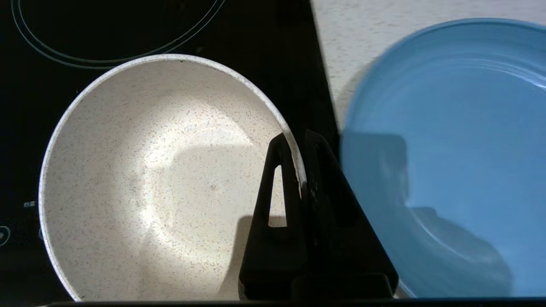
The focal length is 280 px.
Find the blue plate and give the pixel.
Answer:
[452, 141]

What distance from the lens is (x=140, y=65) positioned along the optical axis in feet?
0.459

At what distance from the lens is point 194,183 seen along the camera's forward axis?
17.9 cm

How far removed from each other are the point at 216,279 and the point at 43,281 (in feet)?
0.352

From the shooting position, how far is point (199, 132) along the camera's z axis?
0.179 m

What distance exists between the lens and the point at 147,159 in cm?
17.9

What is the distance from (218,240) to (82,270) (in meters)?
0.071

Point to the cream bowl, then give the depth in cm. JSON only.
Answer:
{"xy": [161, 179], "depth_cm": 18.0}

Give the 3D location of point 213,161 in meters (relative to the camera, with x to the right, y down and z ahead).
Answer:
(-0.038, 0.003, 0.179)

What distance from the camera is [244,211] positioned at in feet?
0.571

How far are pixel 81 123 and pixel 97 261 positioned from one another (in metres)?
0.075

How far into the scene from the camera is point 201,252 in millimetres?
170

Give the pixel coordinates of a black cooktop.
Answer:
[264,47]

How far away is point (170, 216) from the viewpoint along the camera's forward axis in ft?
0.581

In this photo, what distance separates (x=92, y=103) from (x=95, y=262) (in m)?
0.086

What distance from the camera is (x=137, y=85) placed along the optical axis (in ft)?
0.495

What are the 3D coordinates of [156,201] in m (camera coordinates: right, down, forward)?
(-0.075, 0.029, 0.178)
